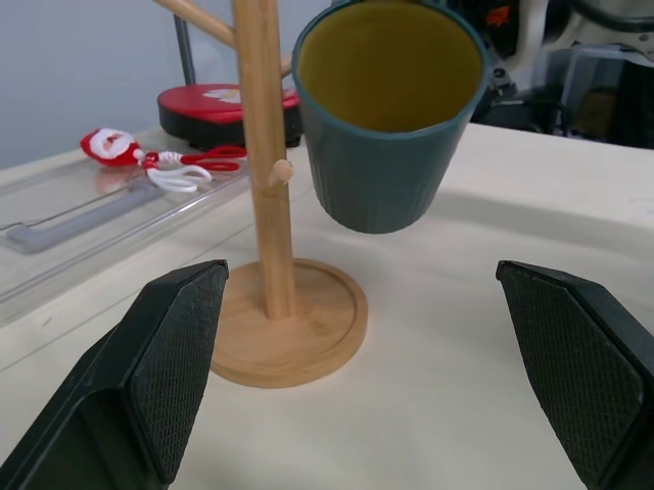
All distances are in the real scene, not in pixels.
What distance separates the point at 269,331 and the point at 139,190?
0.284 meters

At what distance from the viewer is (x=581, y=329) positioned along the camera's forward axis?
0.070 meters

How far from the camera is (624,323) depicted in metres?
0.067

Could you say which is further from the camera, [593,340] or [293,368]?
[293,368]

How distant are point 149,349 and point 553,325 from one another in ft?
0.243

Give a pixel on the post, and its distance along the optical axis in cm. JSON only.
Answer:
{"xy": [261, 153], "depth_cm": 22.1}

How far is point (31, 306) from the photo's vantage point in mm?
315

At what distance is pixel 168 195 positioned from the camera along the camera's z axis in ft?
1.505

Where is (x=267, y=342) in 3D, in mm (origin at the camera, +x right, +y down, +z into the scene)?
(-40, 66, 274)

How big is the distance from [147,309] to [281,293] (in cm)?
21.4

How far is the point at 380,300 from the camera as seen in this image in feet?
1.051

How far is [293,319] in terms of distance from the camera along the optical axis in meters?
0.292

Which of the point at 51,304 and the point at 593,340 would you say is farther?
the point at 51,304

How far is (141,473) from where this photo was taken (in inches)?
2.52

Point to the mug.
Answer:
[388, 121]

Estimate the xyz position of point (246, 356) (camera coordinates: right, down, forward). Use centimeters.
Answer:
(-5.2, 7.3, 26.4)

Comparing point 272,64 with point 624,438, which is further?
point 272,64

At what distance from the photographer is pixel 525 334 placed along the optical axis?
8.9 centimetres

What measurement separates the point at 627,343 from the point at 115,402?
78mm
